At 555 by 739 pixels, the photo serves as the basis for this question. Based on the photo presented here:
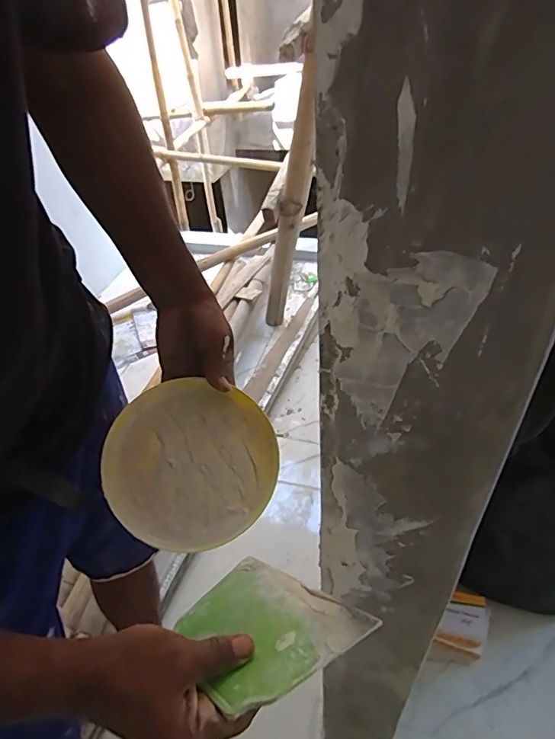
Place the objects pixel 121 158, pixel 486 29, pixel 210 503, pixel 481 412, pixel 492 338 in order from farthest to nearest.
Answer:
pixel 210 503
pixel 121 158
pixel 481 412
pixel 492 338
pixel 486 29

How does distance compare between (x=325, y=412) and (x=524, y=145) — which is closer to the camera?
(x=524, y=145)

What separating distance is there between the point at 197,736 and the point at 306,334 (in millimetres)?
1507

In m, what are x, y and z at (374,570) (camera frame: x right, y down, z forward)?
(0.090, 0.187, 0.436)

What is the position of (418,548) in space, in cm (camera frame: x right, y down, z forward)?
(11.9, 15.1, 39.6)

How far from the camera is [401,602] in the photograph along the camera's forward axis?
1.536ft

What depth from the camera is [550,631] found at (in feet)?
3.364

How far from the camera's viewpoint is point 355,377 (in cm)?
28.5

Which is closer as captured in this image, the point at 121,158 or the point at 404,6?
the point at 404,6

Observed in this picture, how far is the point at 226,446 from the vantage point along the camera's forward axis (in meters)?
0.514

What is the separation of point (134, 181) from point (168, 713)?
17.25 inches

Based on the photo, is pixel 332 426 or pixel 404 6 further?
pixel 332 426

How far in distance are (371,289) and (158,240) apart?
1.020 ft

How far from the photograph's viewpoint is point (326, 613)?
38.5cm

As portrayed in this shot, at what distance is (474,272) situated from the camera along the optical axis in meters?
0.226

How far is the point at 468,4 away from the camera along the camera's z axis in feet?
0.529

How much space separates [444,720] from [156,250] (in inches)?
41.21

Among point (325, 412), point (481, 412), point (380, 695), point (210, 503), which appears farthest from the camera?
point (380, 695)

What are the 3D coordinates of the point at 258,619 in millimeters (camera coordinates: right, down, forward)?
(-16, 212, 398)

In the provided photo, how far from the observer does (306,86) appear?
1346 millimetres

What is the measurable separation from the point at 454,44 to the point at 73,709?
0.402m

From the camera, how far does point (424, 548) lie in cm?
39.4

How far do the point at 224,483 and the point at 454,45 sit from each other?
0.424 metres
